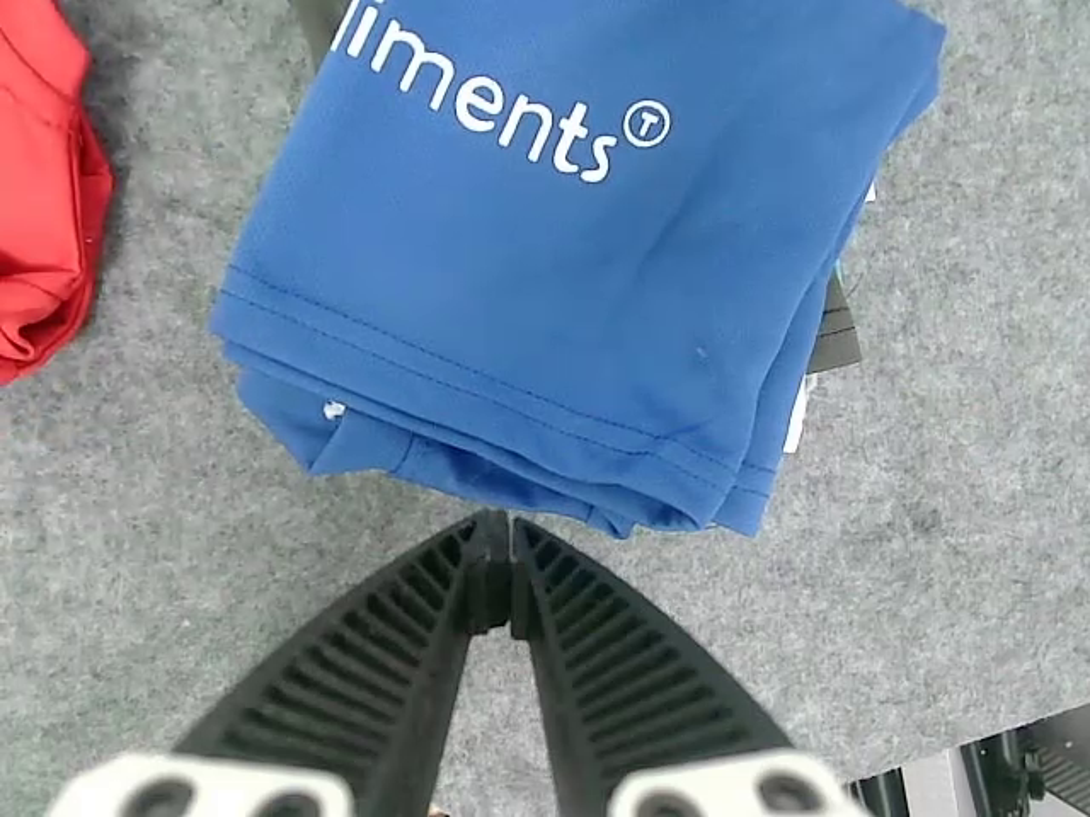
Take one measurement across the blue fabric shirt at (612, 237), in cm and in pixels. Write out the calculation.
Real size ≈ 15.0 cm
Opposite edges: (273, 167), (825, 282)
Size in pixels = √((825 − 273)² + (282 − 167)²) = 564 px
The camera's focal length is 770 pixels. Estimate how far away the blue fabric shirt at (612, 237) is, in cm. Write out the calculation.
Distance from the camera = focal length × real size ÷ size in pixels = 770 × 15.0 ÷ 564 = 20.5 cm
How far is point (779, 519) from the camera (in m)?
0.31
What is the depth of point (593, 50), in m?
0.20
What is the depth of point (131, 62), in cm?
24.7
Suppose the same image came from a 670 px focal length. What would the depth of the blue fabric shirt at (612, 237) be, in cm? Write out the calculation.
Distance from the camera = focal length × real size ÷ size in pixels = 670 × 15.0 ÷ 564 = 17.8 cm
